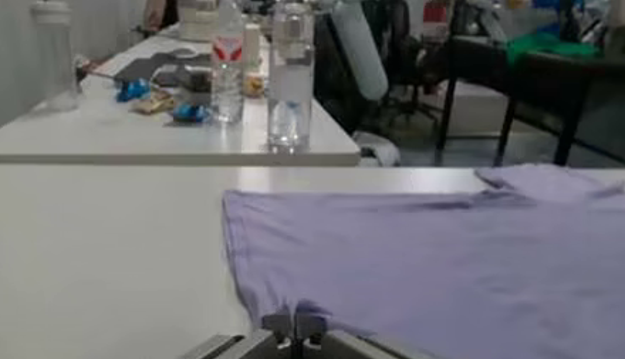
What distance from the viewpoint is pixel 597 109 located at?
2.509m

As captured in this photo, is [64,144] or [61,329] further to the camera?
[64,144]

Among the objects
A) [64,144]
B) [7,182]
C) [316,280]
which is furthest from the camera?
[64,144]

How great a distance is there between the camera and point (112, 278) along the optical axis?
37.1cm

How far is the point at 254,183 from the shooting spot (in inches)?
22.82

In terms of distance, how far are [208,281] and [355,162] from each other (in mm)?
384

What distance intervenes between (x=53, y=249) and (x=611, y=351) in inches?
17.74

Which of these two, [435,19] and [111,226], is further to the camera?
[435,19]

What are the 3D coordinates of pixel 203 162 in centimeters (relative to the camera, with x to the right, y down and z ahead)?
(-16.1, -2.5, 67.7)

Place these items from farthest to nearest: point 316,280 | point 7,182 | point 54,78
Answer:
1. point 54,78
2. point 7,182
3. point 316,280

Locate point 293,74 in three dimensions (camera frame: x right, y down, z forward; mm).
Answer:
(-30, -151, 685)

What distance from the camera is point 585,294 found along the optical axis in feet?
1.286

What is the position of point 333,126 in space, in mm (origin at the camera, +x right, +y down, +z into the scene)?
(33, -91, 830)

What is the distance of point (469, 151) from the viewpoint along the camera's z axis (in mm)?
3296

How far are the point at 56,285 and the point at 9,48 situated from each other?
2345mm

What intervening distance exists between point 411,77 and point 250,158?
3233 millimetres

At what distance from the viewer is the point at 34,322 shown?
31.3 cm

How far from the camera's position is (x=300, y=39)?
0.668m

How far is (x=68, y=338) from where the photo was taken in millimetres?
303

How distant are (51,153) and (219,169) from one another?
253 mm

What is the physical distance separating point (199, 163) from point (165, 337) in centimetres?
38.9

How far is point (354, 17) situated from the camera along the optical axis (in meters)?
2.063

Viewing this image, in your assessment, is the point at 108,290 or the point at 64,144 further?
the point at 64,144
